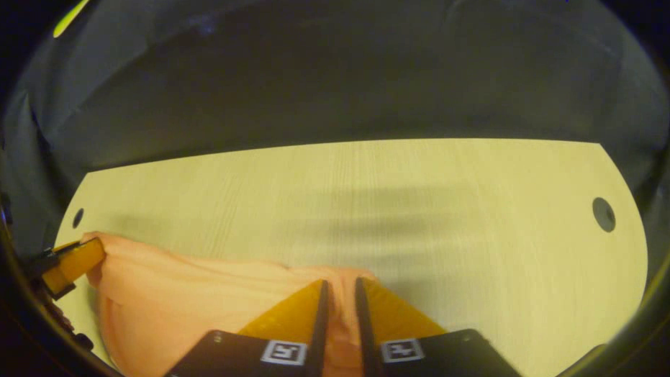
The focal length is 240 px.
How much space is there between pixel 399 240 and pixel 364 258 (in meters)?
0.031

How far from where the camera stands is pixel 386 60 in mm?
174

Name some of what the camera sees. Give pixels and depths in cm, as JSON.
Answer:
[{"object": "shirt", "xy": [181, 301], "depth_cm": 13.7}, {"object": "table", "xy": [455, 207], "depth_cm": 17.6}]

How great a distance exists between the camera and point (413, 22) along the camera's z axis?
0.454ft

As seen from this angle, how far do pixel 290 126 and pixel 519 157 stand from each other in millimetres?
265

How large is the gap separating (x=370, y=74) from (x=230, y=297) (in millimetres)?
244

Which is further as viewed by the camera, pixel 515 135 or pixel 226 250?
pixel 515 135

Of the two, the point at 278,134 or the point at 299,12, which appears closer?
the point at 299,12

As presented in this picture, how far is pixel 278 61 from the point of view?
180 millimetres

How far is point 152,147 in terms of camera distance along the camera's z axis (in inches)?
10.78

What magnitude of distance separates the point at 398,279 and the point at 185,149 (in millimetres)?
320

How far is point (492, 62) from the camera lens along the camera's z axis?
15.2cm

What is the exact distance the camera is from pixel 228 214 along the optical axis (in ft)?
0.679

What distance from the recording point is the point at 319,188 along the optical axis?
0.703 feet

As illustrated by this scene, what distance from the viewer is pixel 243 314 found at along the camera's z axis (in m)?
0.131

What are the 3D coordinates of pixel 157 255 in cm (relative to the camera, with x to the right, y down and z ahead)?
(-18.1, 7.8, 17.2)

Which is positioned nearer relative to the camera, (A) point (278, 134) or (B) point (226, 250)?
(B) point (226, 250)

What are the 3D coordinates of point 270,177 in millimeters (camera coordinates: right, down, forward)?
(-67, -13, 234)
